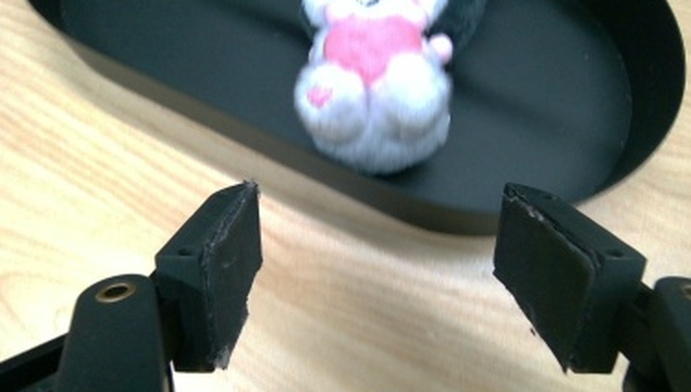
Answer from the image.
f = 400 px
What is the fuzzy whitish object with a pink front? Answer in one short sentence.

It is a plush toy.

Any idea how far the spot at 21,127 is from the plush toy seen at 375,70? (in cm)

16.7

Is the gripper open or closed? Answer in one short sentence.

The gripper is open.

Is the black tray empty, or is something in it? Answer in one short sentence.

The black tray has something in it.

